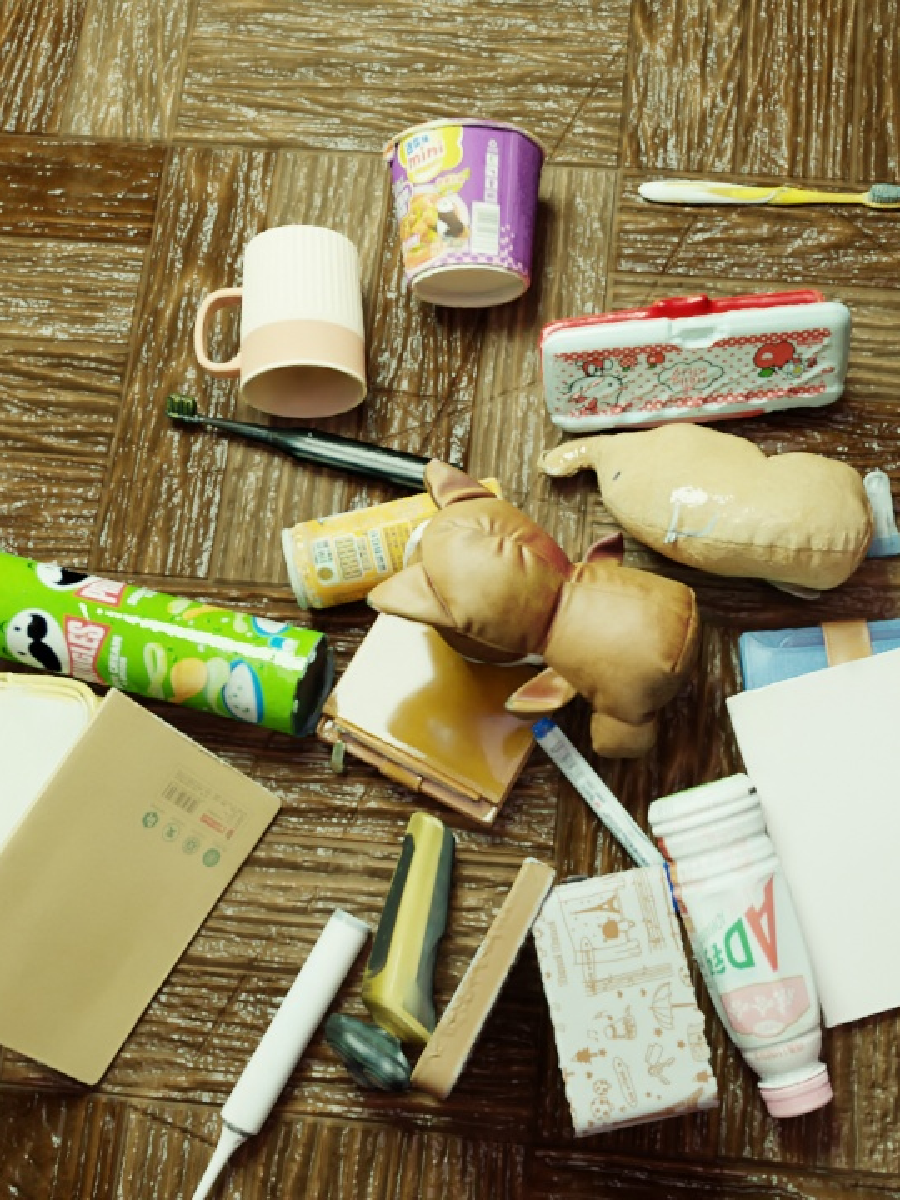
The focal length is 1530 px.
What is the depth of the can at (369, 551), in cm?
100.2
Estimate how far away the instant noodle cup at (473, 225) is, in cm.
104.5
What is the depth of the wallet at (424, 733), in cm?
98.0
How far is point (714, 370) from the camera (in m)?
0.963
